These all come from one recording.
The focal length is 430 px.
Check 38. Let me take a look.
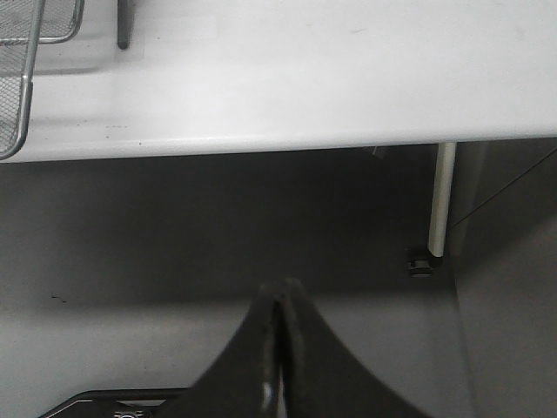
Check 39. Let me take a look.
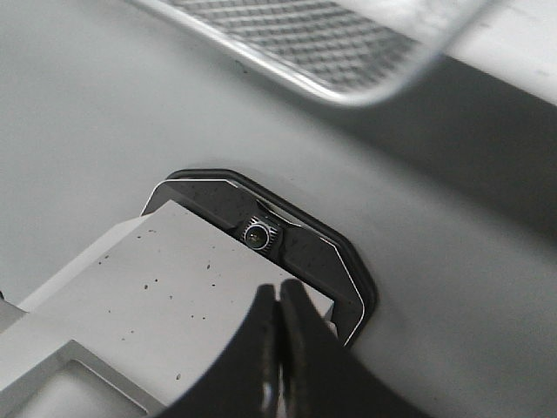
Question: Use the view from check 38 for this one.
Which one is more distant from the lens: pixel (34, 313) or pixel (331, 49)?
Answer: Pixel (34, 313) is more distant.

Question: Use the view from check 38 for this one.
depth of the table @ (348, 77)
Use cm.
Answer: 43.3 centimeters from the camera.

